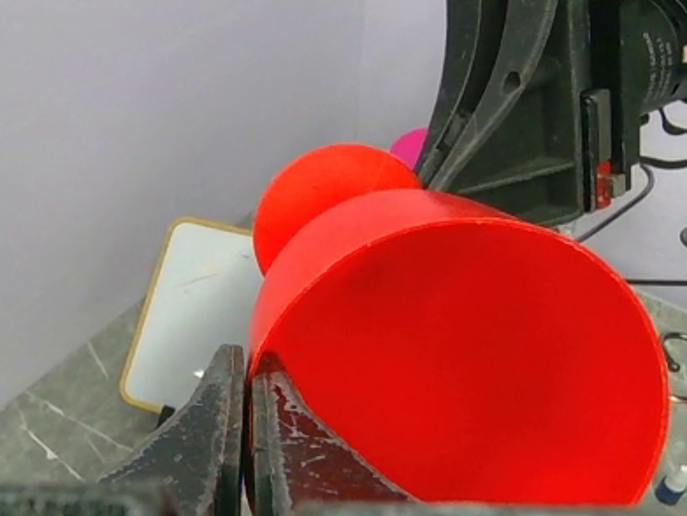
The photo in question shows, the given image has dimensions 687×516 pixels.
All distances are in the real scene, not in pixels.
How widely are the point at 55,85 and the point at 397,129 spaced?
1.795 ft

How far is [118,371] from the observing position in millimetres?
765

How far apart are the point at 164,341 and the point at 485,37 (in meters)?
0.521

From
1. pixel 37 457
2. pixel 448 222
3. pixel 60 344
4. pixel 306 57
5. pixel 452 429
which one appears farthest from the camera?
pixel 306 57

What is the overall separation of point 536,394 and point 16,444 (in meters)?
0.670

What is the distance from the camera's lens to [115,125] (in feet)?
2.269

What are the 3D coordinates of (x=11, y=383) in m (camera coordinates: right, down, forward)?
(-0.366, 0.139, 0.717)

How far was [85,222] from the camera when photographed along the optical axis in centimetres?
71.4

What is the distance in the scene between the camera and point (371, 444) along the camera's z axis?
182mm

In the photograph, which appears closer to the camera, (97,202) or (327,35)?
(97,202)

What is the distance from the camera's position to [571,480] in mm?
152

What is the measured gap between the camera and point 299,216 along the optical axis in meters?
0.279

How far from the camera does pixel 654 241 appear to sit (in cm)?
89.8

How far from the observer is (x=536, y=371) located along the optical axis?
0.556ft

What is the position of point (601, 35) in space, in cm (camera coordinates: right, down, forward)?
(9.8, -8.5, 28.0)

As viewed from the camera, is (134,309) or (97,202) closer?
(97,202)

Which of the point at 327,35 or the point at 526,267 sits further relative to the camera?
the point at 327,35

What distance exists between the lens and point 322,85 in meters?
0.967

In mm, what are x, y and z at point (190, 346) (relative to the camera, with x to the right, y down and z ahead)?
(-161, 94, 711)

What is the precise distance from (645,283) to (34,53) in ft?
2.451

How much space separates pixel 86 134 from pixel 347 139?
49.4cm

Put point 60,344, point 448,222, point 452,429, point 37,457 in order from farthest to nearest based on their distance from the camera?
point 60,344, point 37,457, point 452,429, point 448,222

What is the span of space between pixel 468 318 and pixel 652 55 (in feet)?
0.581
